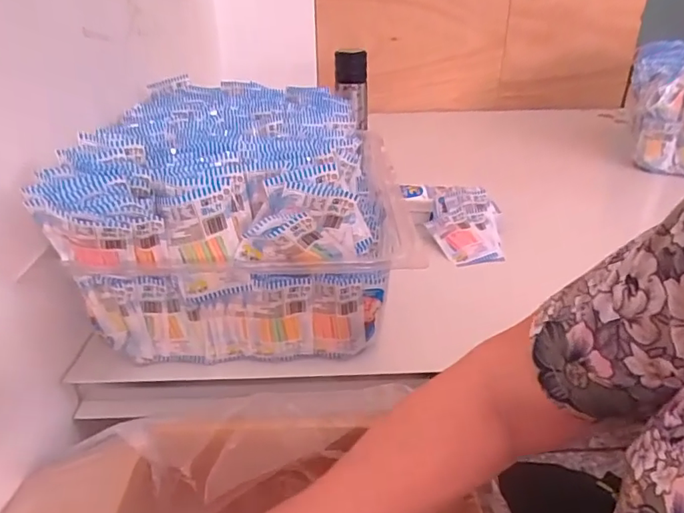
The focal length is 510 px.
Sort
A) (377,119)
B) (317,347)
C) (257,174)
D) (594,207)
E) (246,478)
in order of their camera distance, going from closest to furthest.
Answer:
1. (246,478)
2. (257,174)
3. (317,347)
4. (594,207)
5. (377,119)

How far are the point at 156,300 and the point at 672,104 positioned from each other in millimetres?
965

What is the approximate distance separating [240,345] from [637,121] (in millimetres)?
917

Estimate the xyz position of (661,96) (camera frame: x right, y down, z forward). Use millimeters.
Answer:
(586, -294, 935)

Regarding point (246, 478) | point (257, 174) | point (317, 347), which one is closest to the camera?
point (246, 478)

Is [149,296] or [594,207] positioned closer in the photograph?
[149,296]

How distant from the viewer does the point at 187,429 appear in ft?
1.38

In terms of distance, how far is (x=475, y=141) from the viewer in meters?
1.40

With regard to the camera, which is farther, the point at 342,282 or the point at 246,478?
the point at 342,282

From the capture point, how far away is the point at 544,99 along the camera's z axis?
60.62 inches

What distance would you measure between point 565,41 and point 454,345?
1.00 metres

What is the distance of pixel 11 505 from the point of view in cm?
39.9

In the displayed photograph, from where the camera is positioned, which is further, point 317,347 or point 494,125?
point 494,125

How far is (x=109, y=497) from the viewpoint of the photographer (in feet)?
1.21

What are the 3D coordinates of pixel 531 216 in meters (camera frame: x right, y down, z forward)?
(0.420, -0.089, 1.130)

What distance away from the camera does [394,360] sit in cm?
109.3

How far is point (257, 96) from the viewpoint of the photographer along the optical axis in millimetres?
719

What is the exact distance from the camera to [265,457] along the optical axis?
0.41m

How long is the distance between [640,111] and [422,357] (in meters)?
0.65

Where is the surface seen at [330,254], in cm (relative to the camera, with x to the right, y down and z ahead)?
(-1.0, -0.2, 45.7)

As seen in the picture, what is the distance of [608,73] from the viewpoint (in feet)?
4.98

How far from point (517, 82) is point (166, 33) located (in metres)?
0.99

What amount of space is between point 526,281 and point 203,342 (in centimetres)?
78.1
